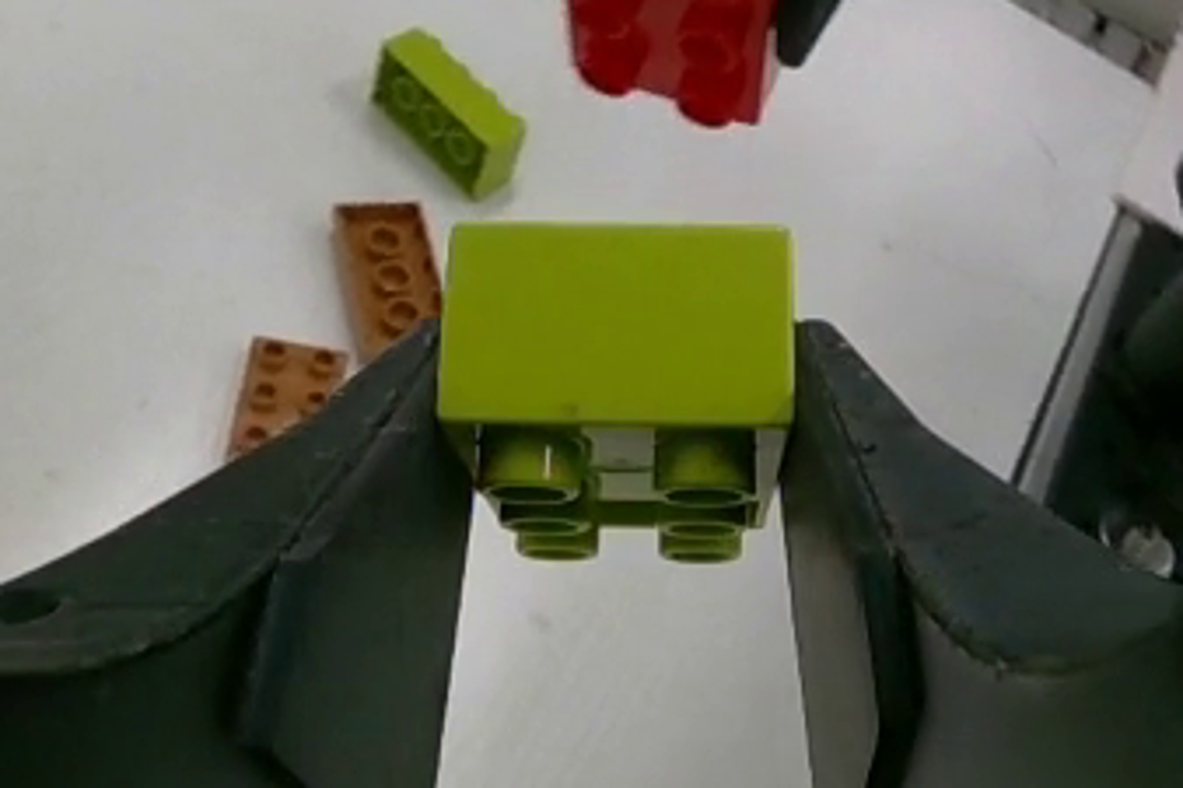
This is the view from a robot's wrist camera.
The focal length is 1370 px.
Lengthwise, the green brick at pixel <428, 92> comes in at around 2.7 inches.
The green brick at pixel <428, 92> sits 20.5 inches from the camera.
